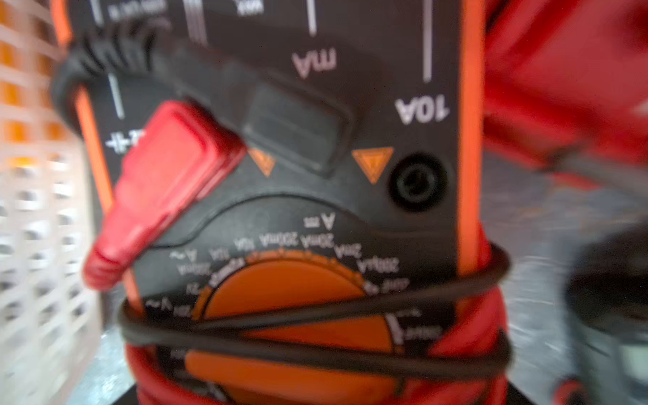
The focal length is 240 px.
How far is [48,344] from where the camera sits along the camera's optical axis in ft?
0.306

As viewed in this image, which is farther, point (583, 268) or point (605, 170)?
point (583, 268)

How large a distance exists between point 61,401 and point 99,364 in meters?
0.037

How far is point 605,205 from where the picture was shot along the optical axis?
0.111m

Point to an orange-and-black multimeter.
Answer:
(296, 177)

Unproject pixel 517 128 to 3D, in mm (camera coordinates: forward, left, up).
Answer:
(64, -50, 18)

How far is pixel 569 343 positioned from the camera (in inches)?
4.99

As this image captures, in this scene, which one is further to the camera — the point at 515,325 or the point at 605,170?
the point at 515,325

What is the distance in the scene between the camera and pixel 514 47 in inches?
2.11

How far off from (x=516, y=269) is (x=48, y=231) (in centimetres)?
20.0

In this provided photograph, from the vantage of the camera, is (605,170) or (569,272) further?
(569,272)

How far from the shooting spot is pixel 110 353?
13.4cm

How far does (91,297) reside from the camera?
0.117m

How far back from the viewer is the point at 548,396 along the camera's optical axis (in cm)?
13.5

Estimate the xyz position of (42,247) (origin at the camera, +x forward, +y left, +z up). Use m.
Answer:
(0.086, 0.103, -0.015)

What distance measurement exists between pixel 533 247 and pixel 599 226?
2.9cm

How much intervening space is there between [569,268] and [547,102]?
10.1cm

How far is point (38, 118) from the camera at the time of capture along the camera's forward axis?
0.257 feet
